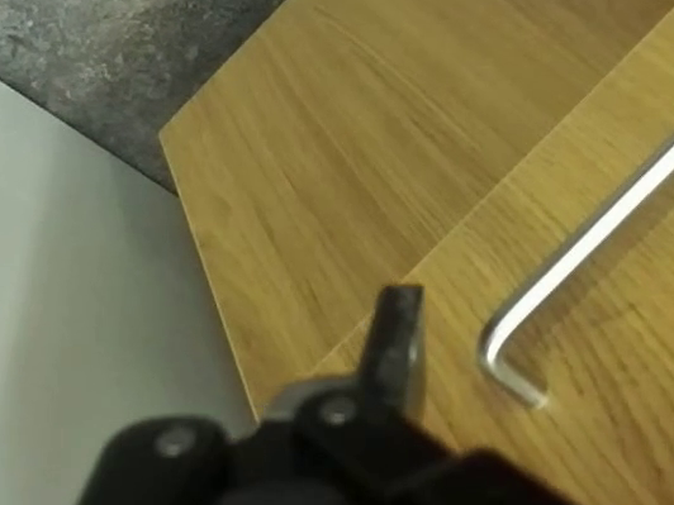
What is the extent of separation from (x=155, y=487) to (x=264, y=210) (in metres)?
0.587

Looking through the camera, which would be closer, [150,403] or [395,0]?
[150,403]

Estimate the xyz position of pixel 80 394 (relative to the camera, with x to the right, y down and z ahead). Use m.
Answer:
(-0.151, 0.085, 0.601)

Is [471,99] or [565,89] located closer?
[565,89]

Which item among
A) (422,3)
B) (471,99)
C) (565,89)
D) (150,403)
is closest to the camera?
(565,89)

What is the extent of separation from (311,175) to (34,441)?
0.249 meters

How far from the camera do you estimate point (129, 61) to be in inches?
38.61

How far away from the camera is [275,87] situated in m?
0.779

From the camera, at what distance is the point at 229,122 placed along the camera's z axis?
804 millimetres

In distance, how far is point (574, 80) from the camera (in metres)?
0.527

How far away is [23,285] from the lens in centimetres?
67.0

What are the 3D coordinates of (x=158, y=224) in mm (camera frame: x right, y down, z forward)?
(-167, -28, 934)

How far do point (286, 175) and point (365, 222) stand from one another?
118 mm

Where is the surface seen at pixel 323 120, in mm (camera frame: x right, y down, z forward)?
(-9, -99, 699)

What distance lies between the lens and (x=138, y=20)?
37.80 inches

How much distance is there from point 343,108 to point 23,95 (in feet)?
1.376

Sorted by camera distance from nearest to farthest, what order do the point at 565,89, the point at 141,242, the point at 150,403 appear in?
the point at 565,89
the point at 150,403
the point at 141,242

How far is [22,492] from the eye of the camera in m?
0.493

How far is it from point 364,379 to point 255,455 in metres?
0.018

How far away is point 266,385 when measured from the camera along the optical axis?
0.580m

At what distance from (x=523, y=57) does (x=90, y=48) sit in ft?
1.772

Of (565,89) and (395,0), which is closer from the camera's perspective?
(565,89)

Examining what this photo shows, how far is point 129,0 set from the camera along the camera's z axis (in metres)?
0.947
